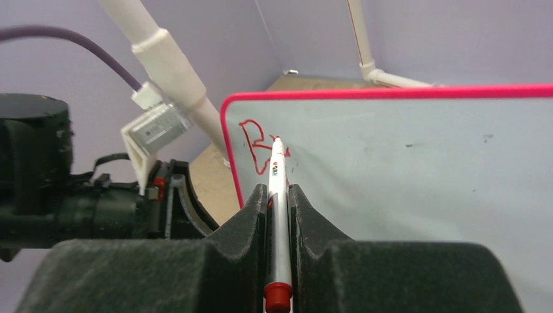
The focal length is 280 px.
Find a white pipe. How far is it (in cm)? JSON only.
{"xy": [160, 55], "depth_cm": 22.6}
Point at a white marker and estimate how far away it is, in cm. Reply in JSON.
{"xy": [281, 242], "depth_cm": 8.2}
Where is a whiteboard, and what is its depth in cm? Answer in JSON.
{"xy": [419, 164], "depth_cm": 17.6}
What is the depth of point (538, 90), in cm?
13.1
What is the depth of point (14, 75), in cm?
44.3
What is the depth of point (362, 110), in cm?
18.4
